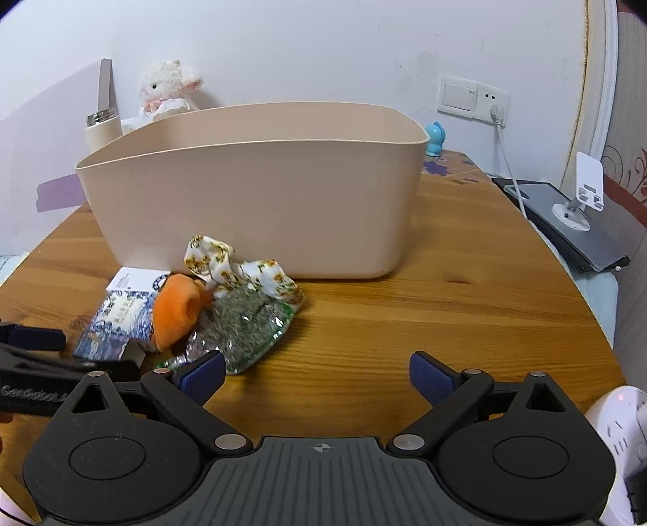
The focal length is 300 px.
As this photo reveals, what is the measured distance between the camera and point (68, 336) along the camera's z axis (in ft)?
0.630

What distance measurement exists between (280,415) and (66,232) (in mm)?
435

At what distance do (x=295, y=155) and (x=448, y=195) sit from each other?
0.306 meters

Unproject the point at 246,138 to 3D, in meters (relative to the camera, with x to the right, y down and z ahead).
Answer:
(-0.093, -0.183, 0.339)

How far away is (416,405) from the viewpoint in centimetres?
16.4

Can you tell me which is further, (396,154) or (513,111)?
(513,111)

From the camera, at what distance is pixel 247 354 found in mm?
173

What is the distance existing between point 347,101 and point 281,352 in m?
0.565

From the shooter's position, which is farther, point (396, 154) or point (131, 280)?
point (131, 280)

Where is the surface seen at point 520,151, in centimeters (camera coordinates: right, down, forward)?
(48.3, -32.4, 56.1)

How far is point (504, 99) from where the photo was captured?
1.595 feet

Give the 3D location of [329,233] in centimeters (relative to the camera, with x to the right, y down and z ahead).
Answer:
(0.6, -3.5, 20.5)

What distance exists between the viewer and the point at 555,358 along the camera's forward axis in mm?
181

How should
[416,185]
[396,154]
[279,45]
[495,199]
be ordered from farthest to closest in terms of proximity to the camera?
1. [279,45]
2. [495,199]
3. [416,185]
4. [396,154]

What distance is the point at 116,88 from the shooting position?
51.2 centimetres

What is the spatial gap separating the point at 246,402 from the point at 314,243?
116 millimetres

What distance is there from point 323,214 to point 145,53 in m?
0.702

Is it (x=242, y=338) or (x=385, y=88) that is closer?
(x=242, y=338)

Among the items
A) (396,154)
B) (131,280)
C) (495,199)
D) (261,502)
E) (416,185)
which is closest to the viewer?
(261,502)

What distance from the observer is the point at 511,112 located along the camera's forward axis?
50.4 centimetres

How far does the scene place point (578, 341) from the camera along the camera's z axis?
0.191 metres

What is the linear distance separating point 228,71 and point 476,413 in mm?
709

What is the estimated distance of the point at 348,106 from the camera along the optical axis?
0.308m
